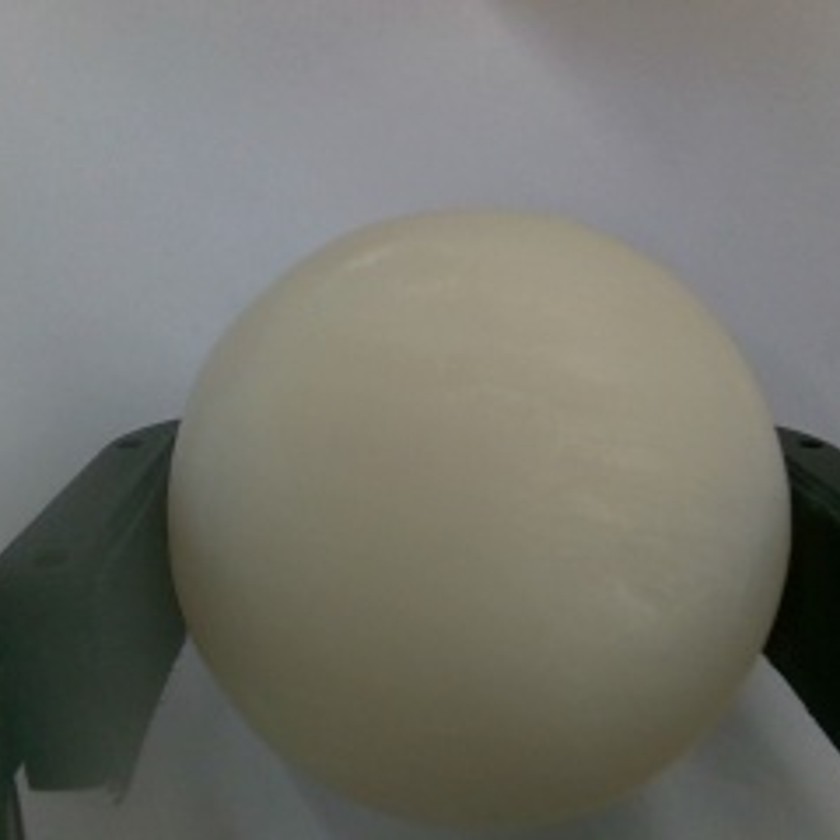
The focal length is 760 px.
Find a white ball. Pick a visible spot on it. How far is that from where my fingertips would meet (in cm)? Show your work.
Where the fingertips would meet: pixel (454, 463), depth ≈ 11.2 cm
White ball: pixel (481, 491), depth ≈ 6.8 cm
Forward = object depth − fingertip depth = 6.8 − 11.2 = -4.4 cm
Right of the fingertips ≈ -0.1 cm
Down from the fingertips ≈ 0.0 cm
Distance = √(forward² + right² + down²) = √((-4.4)² + (-0.1)² + 0.0²) = 4.4 cm
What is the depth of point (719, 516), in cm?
7.1
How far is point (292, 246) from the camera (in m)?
0.126
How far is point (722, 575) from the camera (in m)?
0.071
